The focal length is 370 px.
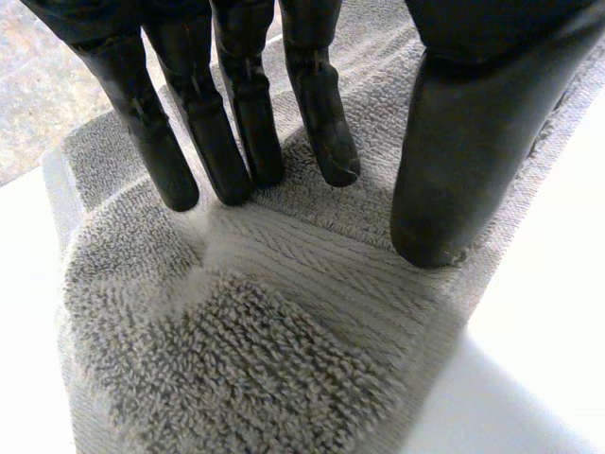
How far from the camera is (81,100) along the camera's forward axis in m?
0.56

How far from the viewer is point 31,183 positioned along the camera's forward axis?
49.3cm

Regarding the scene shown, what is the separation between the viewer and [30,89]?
0.53 m

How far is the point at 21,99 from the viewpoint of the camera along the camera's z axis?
52.5cm

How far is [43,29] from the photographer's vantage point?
50.8 cm

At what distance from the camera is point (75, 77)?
21.41 inches

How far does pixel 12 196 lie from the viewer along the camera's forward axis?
480 millimetres
